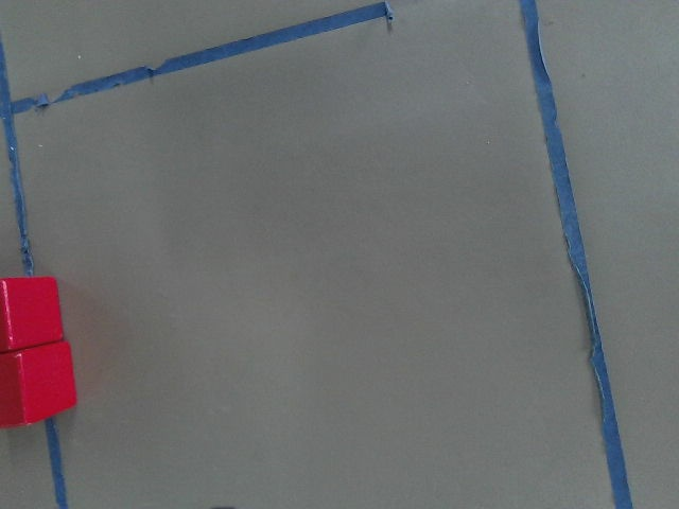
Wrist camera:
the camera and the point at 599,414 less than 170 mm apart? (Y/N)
N.
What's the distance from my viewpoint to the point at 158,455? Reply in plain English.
It's about 362 mm away.
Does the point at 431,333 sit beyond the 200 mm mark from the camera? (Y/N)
Y.
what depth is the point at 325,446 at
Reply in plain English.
About 341 mm from the camera.
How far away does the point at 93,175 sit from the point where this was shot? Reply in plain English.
I'd say 375 mm.
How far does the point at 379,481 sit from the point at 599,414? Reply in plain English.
About 151 mm.
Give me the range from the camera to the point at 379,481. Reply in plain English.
About 335 mm from the camera.
